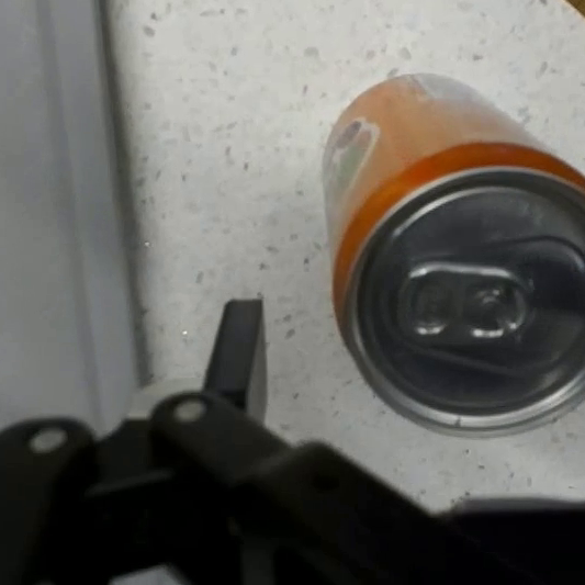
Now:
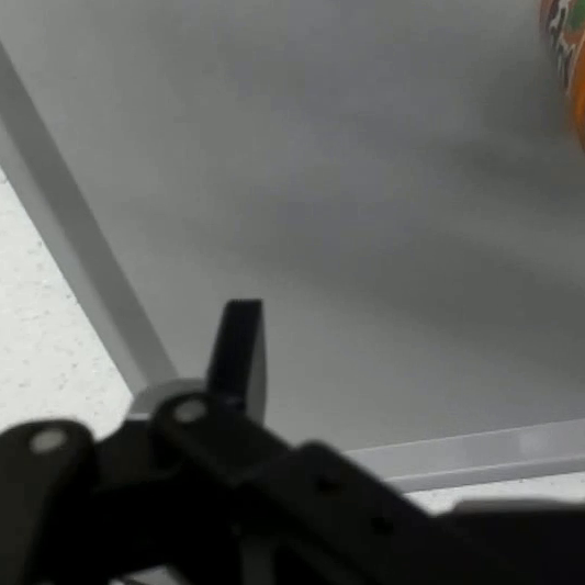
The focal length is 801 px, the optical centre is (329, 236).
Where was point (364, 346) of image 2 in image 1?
out of view
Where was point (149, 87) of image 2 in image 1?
out of view
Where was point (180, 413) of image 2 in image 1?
on the gripper
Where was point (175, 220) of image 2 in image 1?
out of view
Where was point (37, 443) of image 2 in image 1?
on the gripper
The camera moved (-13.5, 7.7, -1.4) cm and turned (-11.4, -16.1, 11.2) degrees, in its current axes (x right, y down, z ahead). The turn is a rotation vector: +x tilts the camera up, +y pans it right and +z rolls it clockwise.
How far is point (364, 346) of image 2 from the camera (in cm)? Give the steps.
In image 1: out of view, so can't triangulate
Estimated depth: about 38.9 cm
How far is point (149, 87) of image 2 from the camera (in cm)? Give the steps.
In image 1: out of view, so can't triangulate
Estimated depth: about 33.1 cm
